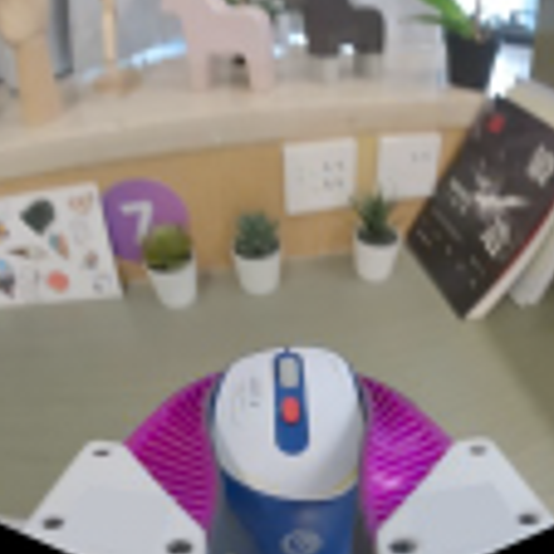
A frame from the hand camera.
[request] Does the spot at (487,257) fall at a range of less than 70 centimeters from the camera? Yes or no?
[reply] yes
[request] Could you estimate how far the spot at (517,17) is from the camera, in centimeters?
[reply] 95.1 centimeters
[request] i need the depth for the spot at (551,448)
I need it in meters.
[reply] 0.329 meters
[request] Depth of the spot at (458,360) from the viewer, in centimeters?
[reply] 43.2 centimeters
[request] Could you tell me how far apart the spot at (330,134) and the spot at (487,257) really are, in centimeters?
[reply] 23.3 centimeters
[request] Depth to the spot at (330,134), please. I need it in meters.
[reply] 0.477 meters
